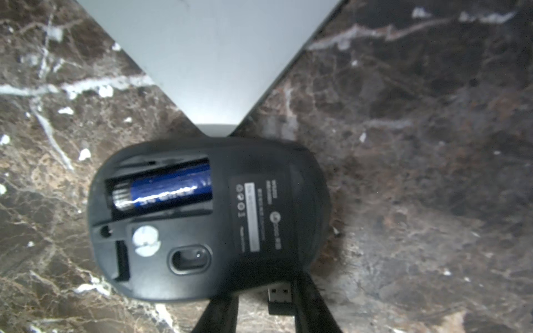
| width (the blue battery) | 0.4 inches |
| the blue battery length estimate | 1.5 inches |
